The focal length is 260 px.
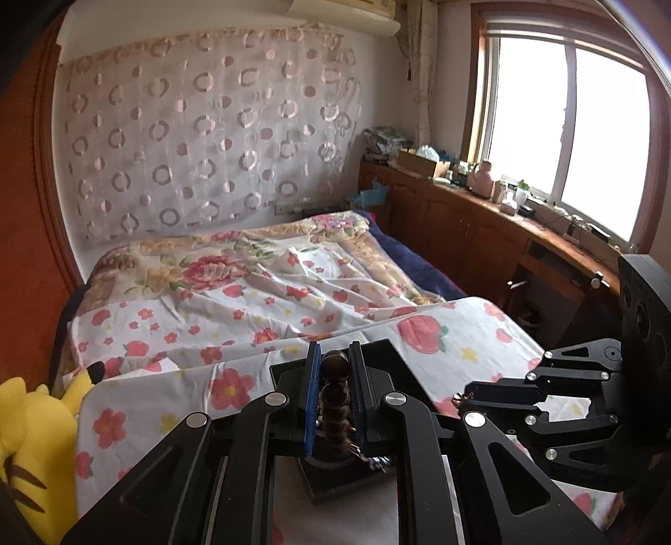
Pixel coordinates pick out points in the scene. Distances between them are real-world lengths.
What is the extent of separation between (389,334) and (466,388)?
0.660 feet

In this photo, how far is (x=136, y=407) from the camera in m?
0.205

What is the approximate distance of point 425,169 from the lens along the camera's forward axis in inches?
60.54

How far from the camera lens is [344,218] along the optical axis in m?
1.315

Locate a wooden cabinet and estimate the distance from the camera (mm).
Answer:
[482, 222], 1226 mm

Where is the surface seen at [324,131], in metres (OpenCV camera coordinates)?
(-0.078, -1.183, 1.728)

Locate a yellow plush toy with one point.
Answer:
(25,440)

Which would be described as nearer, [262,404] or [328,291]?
[262,404]

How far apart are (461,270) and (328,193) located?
1.217 m

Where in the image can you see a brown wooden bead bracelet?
(334, 398)

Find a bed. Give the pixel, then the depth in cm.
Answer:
[252,277], 88.2 cm

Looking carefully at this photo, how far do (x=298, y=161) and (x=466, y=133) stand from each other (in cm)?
130.0

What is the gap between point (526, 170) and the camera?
1.301 meters

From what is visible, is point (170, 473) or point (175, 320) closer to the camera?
point (170, 473)

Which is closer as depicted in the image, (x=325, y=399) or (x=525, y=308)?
(x=325, y=399)

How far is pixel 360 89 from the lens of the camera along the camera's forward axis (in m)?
1.638

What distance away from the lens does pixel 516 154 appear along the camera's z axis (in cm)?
132.6

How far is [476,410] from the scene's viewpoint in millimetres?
127

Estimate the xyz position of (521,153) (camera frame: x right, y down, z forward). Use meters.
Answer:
(1.316, -0.928, 1.285)

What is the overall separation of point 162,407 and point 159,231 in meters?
1.807

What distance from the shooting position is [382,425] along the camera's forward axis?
2.76 inches
